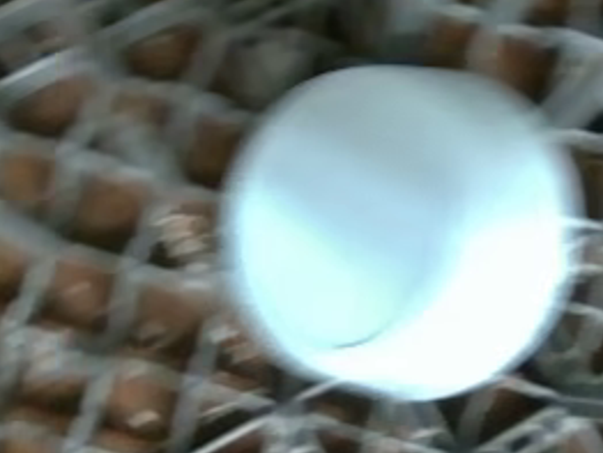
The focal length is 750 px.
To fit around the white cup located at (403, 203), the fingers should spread 11.6 cm.
